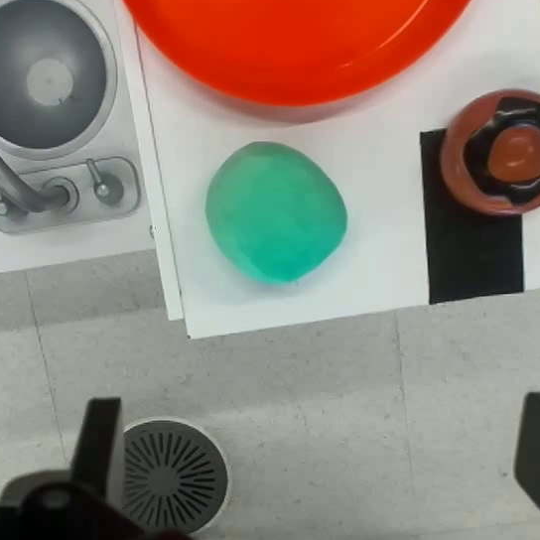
### With one ping from a sonar on the camera, would it pick up the echo off the green plushie at column 276, row 214 after the one off the grey tap at column 25, row 197?
No.

### Does a rightward nudge carry the grey tap at column 25, row 197 away from the centre or toward the centre of the image?
Toward the centre.

### Assuming identical actual sizes, which would cover fewer pixels: the grey tap at column 25, row 197 or the green plushie at column 276, row 214?
The grey tap.

